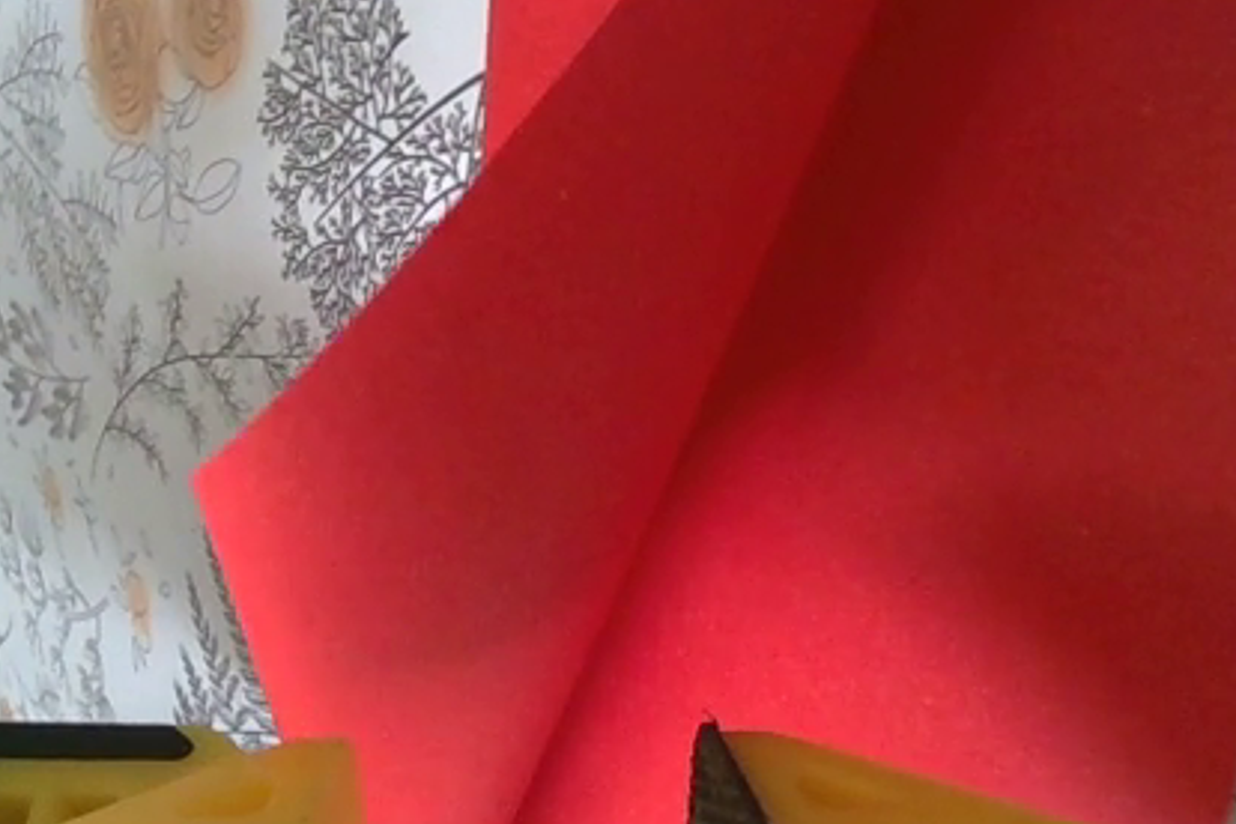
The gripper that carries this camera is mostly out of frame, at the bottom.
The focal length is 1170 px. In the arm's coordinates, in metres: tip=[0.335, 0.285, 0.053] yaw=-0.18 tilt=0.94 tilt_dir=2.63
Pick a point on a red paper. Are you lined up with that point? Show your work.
Red paper: at (924, 485)
Spot straight below the gripper: (823, 657)
Offset right in the image ≈ 0.010 m
Offset up in the image ≈ 0.020 m
Image right, in the arm's axes = (cos(yaw), sin(yaw)) = (cos(-0.18), sin(-0.18)) = (0.984, -0.179)
Image up, in the arm's axes = (-sin(yaw), cos(yaw)) = (0.179, 0.984)
Move = offset right × image right + offset up × image up = 0.010 × (0.984, -0.179) + 0.020 × (0.179, 0.984) = (0.013, 0.018) m
Target = tip + move = (0.335, 0.285) + (0.013, 0.018) = (0.348, 0.303) m
Length of the move = √(0.013² + 0.018²) = 0.022 m
Lined up (within 0.02 m)? 0.022 ≥ 0.02, so no
